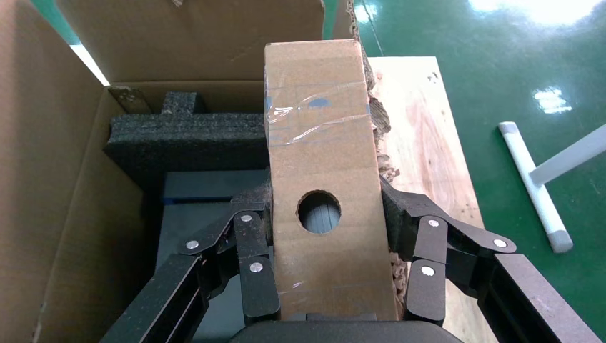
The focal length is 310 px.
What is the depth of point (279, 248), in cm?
13.5
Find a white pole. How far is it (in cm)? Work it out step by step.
Location: (558, 236)
Edge pixels: (508, 122), (565, 251)
Apparent size = √((565 − 508)² + (251 − 122)²) = 141 px
Actual size ≈ 52.3 cm
Depth = focal length × actual size / apparent size = 310 × 52.3 / 141 = 115.0 cm
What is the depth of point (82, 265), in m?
0.348
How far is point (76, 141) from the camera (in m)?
0.349
